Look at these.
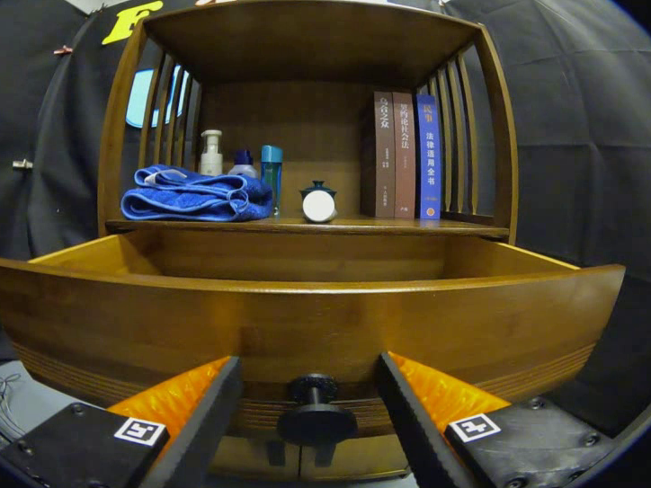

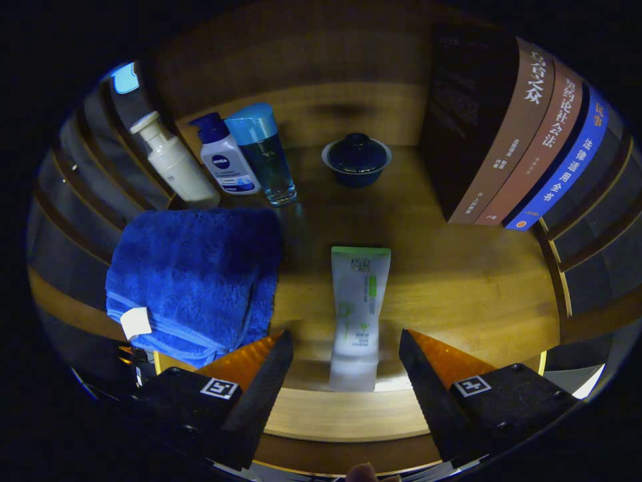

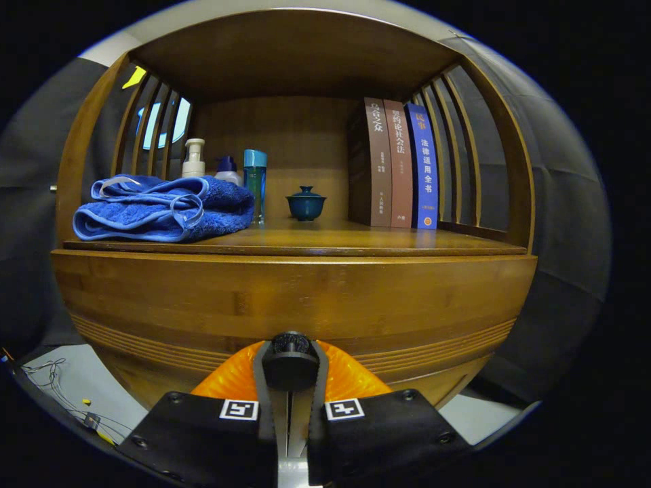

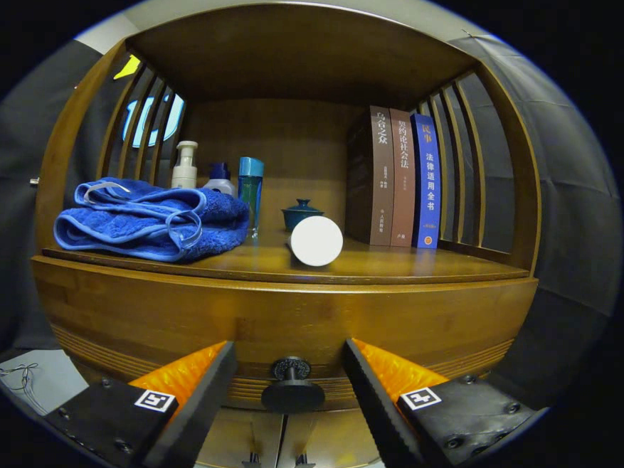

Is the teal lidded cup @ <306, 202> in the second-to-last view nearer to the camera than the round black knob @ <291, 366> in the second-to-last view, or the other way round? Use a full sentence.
Of the round black knob @ <291, 366> in the second-to-last view and the teal lidded cup @ <306, 202> in the second-to-last view, the lower depth value goes to the round black knob.
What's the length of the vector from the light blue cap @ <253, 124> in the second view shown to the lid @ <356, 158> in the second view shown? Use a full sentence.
The distance separating the light blue cap @ <253, 124> in the second view shown and the lid @ <356, 158> in the second view shown is roughly 0.112 m.
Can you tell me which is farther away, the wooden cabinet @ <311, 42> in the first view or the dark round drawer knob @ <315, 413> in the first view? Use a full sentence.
Of the pair the wooden cabinet @ <311, 42> in the first view and the dark round drawer knob @ <315, 413> in the first view, the one farther out is the wooden cabinet.
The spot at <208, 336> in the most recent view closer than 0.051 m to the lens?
No
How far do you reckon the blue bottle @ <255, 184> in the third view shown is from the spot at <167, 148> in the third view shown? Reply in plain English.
Straight-line distance, the blue bottle @ <255, 184> in the third view shown to the spot at <167, 148> in the third view shown: 0.228 m.
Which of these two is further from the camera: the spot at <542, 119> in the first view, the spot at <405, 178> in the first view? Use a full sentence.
Given the spot at <542, 119> in the first view and the spot at <405, 178> in the first view, the farther one from the lens is the spot at <542, 119> in the first view.
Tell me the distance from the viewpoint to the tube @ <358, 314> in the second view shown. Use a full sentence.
Seen from the camera, the tube @ <358, 314> in the second view shown lies at a depth of 0.165 m.
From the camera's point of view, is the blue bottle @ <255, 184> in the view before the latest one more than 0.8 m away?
No
